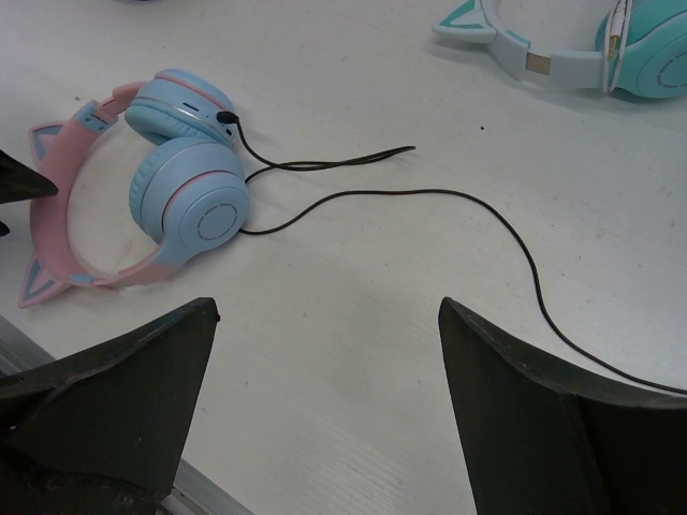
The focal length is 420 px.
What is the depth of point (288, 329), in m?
0.317
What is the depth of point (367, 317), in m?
0.308
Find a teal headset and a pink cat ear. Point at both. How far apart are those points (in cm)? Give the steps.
Teal headset: at (652, 72), depth ≈ 27.7 cm
Pink cat ear: at (41, 287), depth ≈ 34.1 cm
Offset in the image plane ≈ 47.6 cm
Depth offset = 34.1 - 27.7 = 6.4 cm
Distance = sqrt(offset in the image plane^2 + depth offset^2) = sqrt(47.6^2 + 6.4^2) = 48.0 cm
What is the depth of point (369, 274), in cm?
31.7
